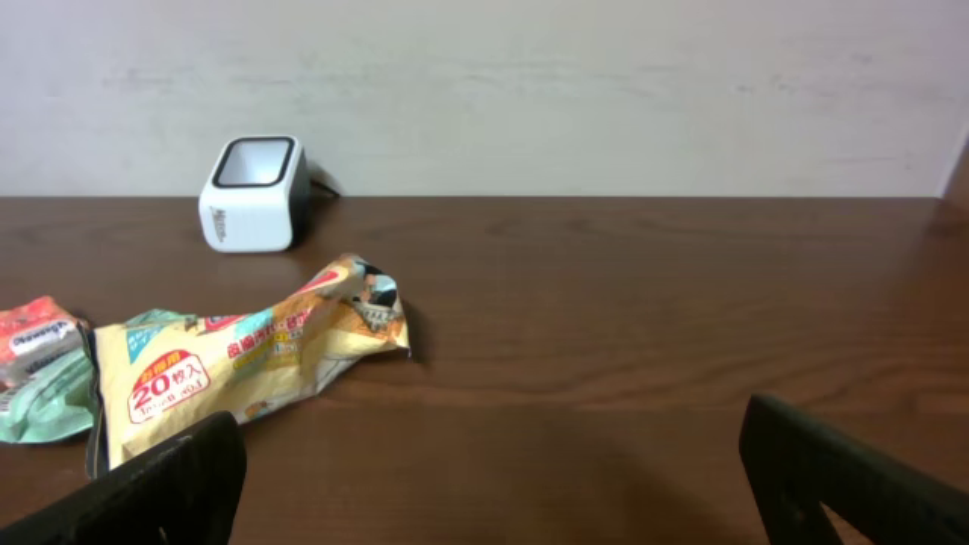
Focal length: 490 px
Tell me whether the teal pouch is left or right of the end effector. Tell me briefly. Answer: Left!
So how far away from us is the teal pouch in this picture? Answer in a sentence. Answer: I'd say 28.2 cm.
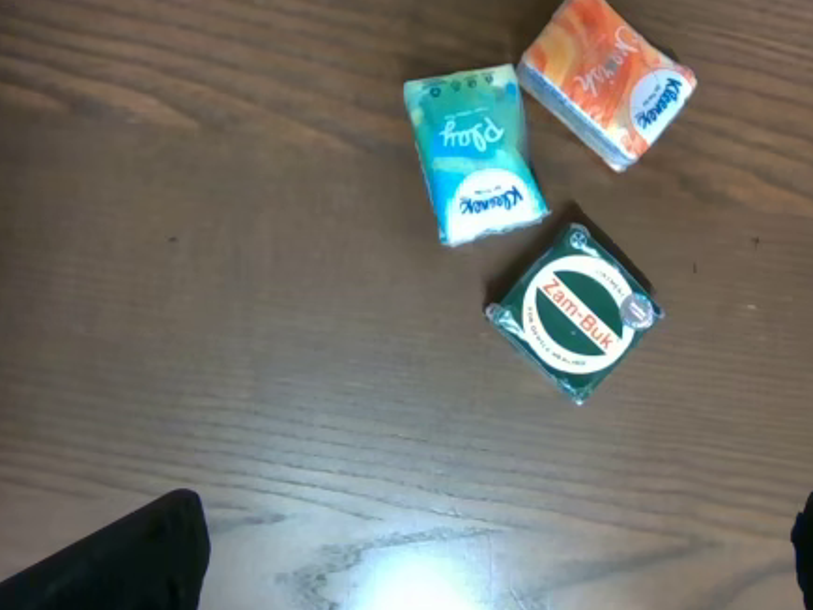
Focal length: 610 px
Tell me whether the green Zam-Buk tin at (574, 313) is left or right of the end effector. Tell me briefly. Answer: Right!
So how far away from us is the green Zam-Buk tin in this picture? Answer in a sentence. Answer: I'd say 29.0 cm.
